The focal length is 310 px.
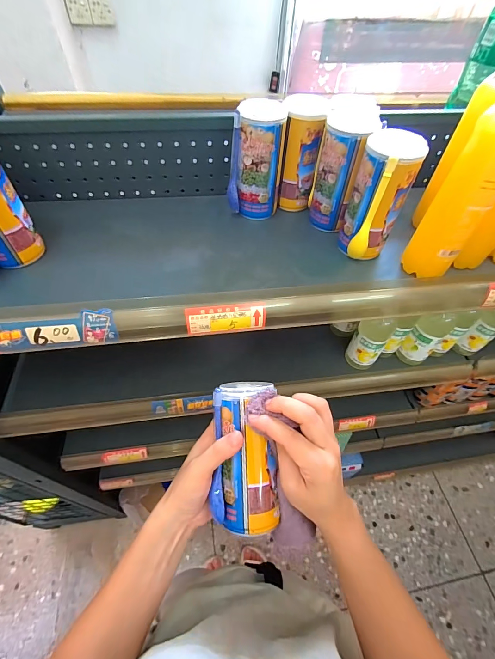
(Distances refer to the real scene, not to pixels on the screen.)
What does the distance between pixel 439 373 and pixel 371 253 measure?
0.422m

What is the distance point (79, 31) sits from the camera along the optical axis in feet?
4.450

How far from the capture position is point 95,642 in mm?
291

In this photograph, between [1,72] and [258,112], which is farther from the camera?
[1,72]

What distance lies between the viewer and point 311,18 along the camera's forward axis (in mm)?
1339

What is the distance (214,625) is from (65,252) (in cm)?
46.8

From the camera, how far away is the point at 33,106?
25.84 inches

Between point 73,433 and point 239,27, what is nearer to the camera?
point 73,433

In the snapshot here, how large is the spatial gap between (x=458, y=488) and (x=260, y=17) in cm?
234.4

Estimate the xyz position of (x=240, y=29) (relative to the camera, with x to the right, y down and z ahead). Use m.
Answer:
(-0.033, -1.394, 1.443)

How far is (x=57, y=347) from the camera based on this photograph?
1.181 ft

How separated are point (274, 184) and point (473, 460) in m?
1.681

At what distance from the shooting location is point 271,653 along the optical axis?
0.896ft

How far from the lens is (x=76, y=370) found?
66.0 centimetres

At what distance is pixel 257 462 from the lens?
0.324 metres

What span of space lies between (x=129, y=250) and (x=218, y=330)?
18.3 centimetres

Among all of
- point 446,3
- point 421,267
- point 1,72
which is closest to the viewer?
point 421,267

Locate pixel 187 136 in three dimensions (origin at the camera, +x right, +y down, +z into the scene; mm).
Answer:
(-91, -291, 468)

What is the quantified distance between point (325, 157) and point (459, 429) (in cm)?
107.9

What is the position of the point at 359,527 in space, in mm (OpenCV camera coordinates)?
(116, 205, 322)

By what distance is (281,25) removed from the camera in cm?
140.2

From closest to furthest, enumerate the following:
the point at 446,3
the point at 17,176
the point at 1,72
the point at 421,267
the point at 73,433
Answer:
the point at 421,267
the point at 17,176
the point at 73,433
the point at 1,72
the point at 446,3

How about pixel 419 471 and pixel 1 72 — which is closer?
pixel 1 72
